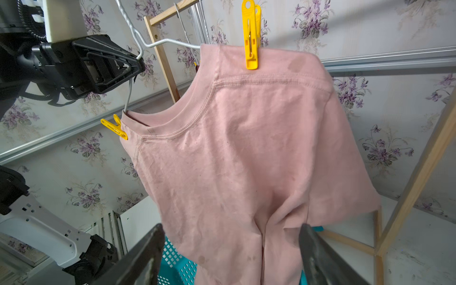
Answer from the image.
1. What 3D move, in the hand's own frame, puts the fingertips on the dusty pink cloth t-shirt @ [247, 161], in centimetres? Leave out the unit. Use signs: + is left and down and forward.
-2.5, 4.2, 13.6
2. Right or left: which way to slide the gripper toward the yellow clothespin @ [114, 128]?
left
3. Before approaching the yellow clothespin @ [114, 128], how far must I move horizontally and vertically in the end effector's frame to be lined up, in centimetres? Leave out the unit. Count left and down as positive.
23.1, 3.1
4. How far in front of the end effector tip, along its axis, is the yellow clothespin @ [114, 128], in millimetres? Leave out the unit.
231
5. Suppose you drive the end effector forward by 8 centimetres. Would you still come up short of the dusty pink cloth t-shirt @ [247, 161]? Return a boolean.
True
